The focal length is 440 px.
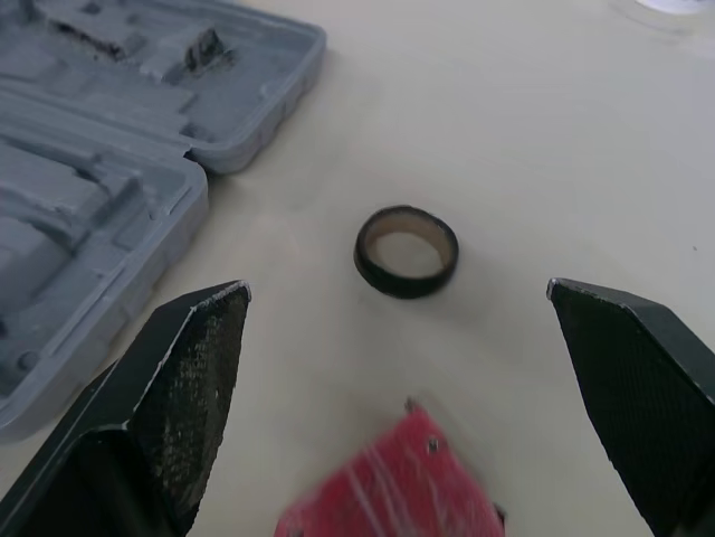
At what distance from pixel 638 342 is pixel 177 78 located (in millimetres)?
256

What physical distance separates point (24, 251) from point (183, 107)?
106 mm

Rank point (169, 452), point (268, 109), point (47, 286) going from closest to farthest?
point (169, 452) < point (47, 286) < point (268, 109)

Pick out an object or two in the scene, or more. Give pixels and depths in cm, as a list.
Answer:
- black tape roll (407, 251): 19.6 cm
- pink tape measure (391, 486): 12.6 cm

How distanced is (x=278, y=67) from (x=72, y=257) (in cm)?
15.7

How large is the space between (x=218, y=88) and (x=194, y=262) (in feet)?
0.377

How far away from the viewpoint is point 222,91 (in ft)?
0.791

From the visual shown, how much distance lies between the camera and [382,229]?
7.78 inches

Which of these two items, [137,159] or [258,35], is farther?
[258,35]

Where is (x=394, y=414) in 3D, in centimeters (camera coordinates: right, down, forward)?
(1.2, 4.8, 14.7)

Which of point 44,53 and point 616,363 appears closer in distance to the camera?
point 616,363

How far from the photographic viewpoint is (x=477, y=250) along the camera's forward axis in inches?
7.87

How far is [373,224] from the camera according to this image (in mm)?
193

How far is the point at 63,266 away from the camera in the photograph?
0.166 meters

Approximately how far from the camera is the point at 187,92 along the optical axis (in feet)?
0.774

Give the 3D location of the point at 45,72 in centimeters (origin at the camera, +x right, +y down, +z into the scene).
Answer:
(-17.0, -10.7, 23.5)

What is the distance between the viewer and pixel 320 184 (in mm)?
214

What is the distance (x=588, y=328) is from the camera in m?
0.085
